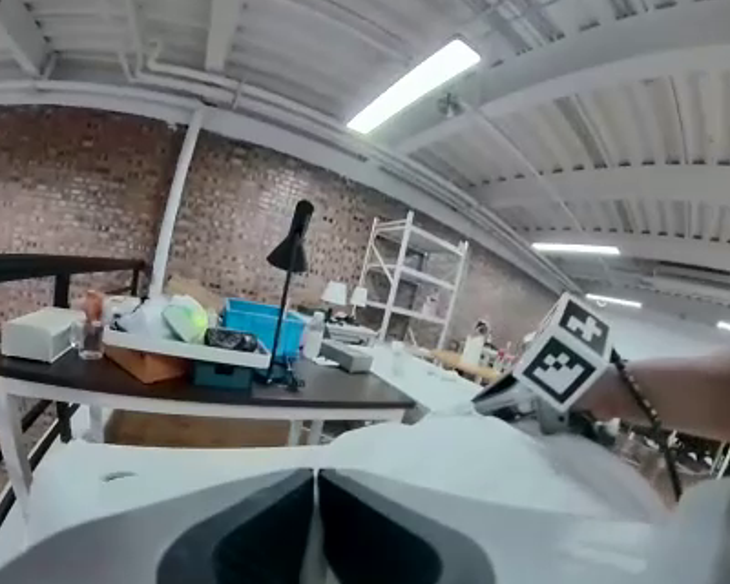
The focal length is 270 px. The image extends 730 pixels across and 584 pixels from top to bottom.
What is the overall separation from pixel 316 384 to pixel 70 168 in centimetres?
305.8

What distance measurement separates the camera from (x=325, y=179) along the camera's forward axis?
9.929ft

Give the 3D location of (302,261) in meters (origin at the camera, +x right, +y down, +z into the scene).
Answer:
(-0.188, -0.095, 0.833)

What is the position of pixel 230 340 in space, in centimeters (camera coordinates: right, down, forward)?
(-31.9, 11.1, 60.2)

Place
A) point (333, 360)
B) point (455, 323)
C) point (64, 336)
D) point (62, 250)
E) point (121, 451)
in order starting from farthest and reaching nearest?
point (455, 323), point (62, 250), point (333, 360), point (64, 336), point (121, 451)

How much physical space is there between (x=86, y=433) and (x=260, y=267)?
83.55 inches

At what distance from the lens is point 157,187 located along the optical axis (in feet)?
6.970

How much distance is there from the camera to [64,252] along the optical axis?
5.446ft

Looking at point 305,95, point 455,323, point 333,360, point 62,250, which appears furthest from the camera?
point 455,323

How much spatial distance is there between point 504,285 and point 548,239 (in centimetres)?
109.9

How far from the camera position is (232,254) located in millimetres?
2538

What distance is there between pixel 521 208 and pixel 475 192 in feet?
2.861

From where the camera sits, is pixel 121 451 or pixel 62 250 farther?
pixel 62 250

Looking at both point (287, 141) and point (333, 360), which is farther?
point (287, 141)

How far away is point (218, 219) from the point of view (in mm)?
2445

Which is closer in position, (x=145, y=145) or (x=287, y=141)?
(x=145, y=145)

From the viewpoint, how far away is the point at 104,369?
0.454m

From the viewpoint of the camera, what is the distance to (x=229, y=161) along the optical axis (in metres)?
2.464

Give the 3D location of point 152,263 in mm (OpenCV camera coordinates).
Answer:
(-1955, -336, 2136)

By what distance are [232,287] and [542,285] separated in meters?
6.148

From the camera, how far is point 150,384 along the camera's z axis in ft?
1.560

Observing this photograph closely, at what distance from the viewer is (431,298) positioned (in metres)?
3.250

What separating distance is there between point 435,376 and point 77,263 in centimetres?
172.0
